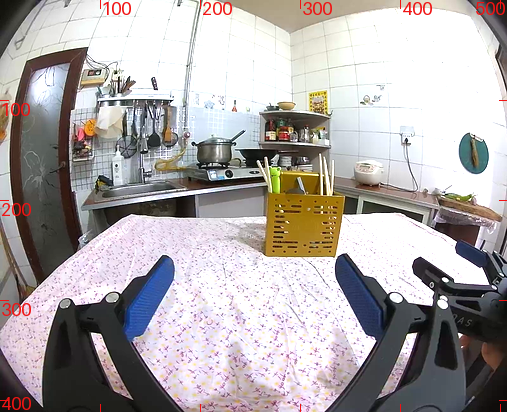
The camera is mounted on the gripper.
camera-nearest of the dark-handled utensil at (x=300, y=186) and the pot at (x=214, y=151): The dark-handled utensil
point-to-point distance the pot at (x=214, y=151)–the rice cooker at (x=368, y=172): 113.8 cm
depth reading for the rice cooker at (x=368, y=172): 129.7 cm
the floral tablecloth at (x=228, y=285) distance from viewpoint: 28.2 cm
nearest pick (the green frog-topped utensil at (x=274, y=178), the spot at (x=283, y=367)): The spot at (x=283, y=367)
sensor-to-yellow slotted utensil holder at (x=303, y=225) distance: 36.4 cm
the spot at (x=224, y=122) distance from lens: 165.2 cm
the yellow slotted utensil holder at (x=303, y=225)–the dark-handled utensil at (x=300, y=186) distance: 8.9 cm
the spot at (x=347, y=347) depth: 15.9 cm
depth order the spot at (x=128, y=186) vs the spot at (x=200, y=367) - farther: The spot at (x=128, y=186)
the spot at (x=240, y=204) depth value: 129.3 cm
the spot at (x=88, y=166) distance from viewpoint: 100.0 cm
